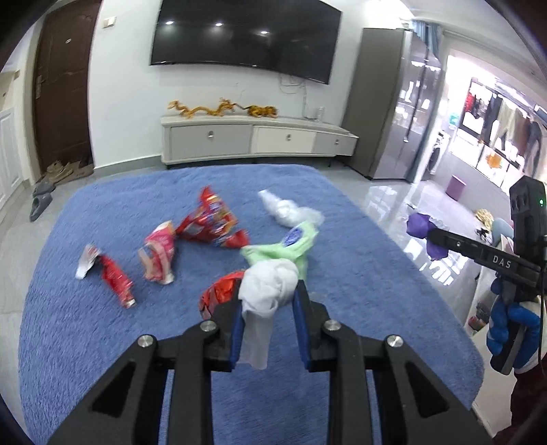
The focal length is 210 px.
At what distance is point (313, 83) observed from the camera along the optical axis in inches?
63.36

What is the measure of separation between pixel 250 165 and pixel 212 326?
423 mm

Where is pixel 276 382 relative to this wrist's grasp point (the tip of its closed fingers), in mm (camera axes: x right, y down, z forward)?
(5, 97, 18)

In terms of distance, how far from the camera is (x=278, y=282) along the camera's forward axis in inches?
4.39

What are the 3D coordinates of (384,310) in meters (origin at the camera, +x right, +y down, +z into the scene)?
(0.141, 0.099, 0.219)

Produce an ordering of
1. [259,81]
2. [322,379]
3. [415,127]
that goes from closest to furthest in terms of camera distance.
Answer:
1. [322,379]
2. [259,81]
3. [415,127]

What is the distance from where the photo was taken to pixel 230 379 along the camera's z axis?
0.475 ft

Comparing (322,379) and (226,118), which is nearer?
(322,379)

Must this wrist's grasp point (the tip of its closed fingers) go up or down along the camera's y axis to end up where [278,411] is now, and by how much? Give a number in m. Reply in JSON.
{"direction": "down", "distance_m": 0.115}

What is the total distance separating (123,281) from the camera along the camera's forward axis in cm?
17.5

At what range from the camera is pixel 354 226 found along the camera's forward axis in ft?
1.148

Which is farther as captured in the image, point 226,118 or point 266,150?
point 266,150

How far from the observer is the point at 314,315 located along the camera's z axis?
85mm

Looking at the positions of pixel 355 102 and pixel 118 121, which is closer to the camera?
pixel 118 121

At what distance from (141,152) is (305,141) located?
1.369 m

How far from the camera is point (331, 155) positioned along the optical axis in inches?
75.32

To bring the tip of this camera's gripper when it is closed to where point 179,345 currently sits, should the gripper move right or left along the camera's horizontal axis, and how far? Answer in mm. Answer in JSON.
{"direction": "left", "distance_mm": 32}

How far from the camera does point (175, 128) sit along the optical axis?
1119 millimetres

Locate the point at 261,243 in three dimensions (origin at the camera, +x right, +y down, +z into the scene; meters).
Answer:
(-0.013, 0.017, 0.282)

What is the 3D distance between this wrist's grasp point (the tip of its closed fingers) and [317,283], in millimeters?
130

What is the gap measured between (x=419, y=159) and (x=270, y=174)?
267.5 cm

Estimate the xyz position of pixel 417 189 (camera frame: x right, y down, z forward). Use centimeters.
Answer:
(190.4, -53.3, 220.2)

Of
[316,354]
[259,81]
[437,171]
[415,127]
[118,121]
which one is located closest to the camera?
[316,354]

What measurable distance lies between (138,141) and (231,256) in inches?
61.92

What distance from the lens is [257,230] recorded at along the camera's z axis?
0.303 metres

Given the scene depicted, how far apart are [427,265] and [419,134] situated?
1.785 m

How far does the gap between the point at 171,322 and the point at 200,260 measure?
88 mm
